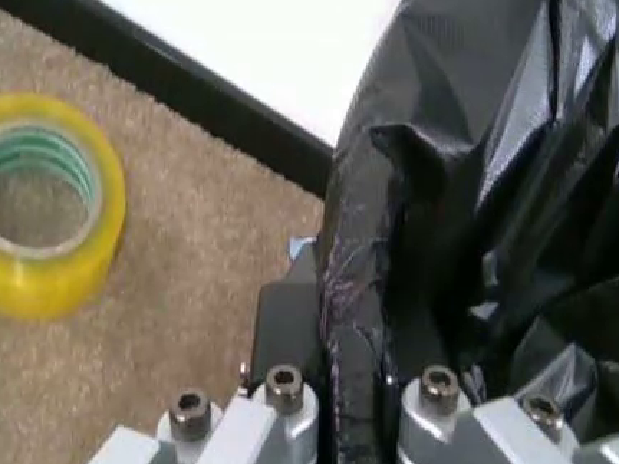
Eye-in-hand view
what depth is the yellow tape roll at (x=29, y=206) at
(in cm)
It's 34.7 cm away.
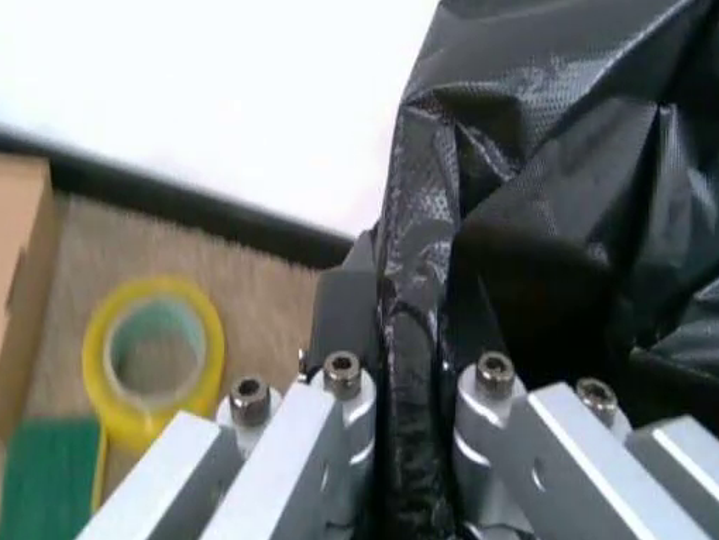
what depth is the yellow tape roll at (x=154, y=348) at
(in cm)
It's 44.7 cm away.
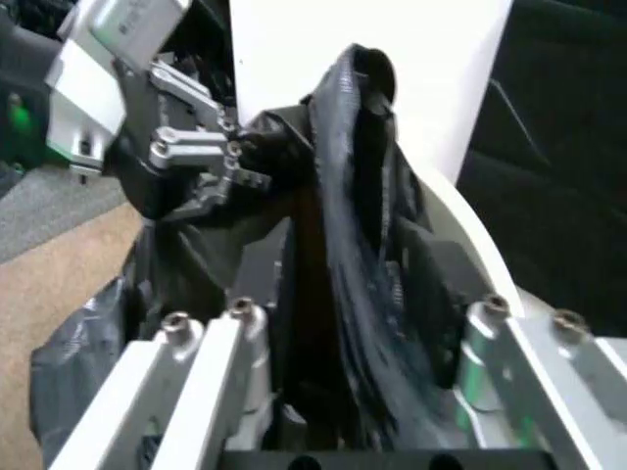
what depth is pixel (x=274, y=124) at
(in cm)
It's 22.5 cm away.
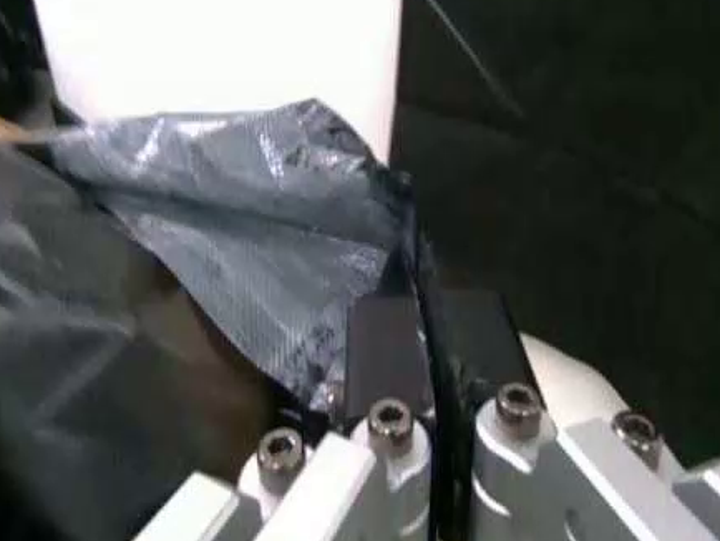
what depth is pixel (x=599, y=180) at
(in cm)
It's 30.6 cm away.
